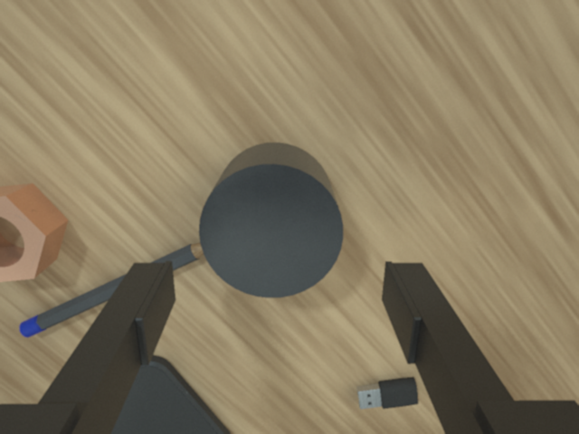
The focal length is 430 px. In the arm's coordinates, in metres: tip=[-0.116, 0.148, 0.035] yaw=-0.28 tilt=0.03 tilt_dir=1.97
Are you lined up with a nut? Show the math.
Nut: at (34, 230)
Going straight down, the gripper lands at: (279, 269)
Gap right in the picture ≈ -0.105 m
Gap up in the picture ≈ 0.006 m
Picture right, in the arm's axes = (cos(yaw), sin(yaw)) = (cos(-0.28), sin(-0.28)) = (0.961, -0.276)
Picture up, in the arm's axes = (-sin(yaw), cos(yaw)) = (0.276, 0.961)
Move = gap right · picture right + gap up · picture up = -0.105 · (0.961, -0.276) + 0.006 · (0.276, 0.961) = (-0.099, 0.035) m
Target = tip + move = (-0.116, 0.148) + (-0.099, 0.035) = (-0.215, 0.183) m
Length of the move = √((-0.099)² + 0.035²) = 0.105 m
Lined up (within 0.02 m)? 0.105 ≥ 0.02, so no
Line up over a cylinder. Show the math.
Cylinder: at (271, 222)
Going straight down, the gripper lands at: (279, 269)
Gap right in the picture ≈ -0.004 m
Gap up in the picture ≈ 0.020 m
Picture right, in the arm's axes = (cos(yaw), sin(yaw)) = (cos(-0.28), sin(-0.28)) = (0.961, -0.276)
Picture up, in the arm's axes = (-sin(yaw), cos(yaw)) = (0.276, 0.961)
Move = gap right · picture right + gap up · picture up = -0.004 · (0.961, -0.276) + 0.020 · (0.276, 0.961) = (0.002, 0.020) m
Target = tip + move = (-0.116, 0.148) + (0.002, 0.020) = (-0.114, 0.168) m
Length of the move = √(0.002² + 0.020²) = 0.02010 m
Lined up before moving (within 0.02 m)? 0.02010 ≥ 0.02, so no
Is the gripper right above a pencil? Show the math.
Pencil: at (99, 295)
Going straight down, the gripper lands at: (279, 269)
Gap right in the picture ≈ -0.087 m
Gap up in the picture ≈ -0.032 m
Picture right, in the arm's axes = (cos(yaw), sin(yaw)) = (cos(-0.28), sin(-0.28)) = (0.961, -0.276)
Picture up, in the arm's axes = (-sin(yaw), cos(yaw)) = (0.276, 0.961)
Move = gap right · picture right + gap up · picture up = -0.087 · (0.961, -0.276) + (-0.032) · (0.276, 0.961) = (-0.092, -0.007) m
Target = tip + move = (-0.116, 0.148) + (-0.092, -0.007) = (-0.208, 0.141) m
Length of the move = √((-0.092)² + (-0.007)²) = 0.092 m
Lined up (within 0.02 m)? 0.092 ≥ 0.02, so no
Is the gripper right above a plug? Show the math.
Plug: at (388, 393)
Going straight down, the gripper lands at: (279, 269)
Gap right in the picture ≈ 0.057 m
Gap up in the picture ≈ -0.090 m
Picture right, in the arm's axes = (cos(yaw), sin(yaw)) = (cos(-0.28), sin(-0.28)) = (0.961, -0.276)
Picture up, in the arm's axes = (-sin(yaw), cos(yaw)) = (0.276, 0.961)
Move = gap right · picture right + gap up · picture up = 0.057 · (0.961, -0.276) + (-0.090) · (0.276, 0.961) = (0.030, -0.102) m
Target = tip + move = (-0.116, 0.148) + (0.030, -0.102) = (-0.086, 0.046) m
Length of the move = √(0.030² + (-0.102)²) = 0.106 m
Lined up (within 0.02 m)? 0.106 ≥ 0.02, so no
